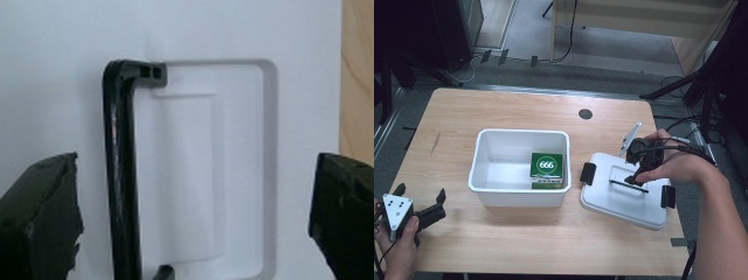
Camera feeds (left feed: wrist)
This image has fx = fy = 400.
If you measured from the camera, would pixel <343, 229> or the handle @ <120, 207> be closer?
Pixel <343, 229>
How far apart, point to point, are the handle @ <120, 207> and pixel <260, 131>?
About 8.3 centimetres
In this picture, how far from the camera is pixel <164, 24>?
About 17.7 centimetres
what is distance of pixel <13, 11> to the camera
About 16.4 centimetres
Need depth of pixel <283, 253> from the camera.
About 20.1 centimetres
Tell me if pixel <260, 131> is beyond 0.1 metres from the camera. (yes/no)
Yes
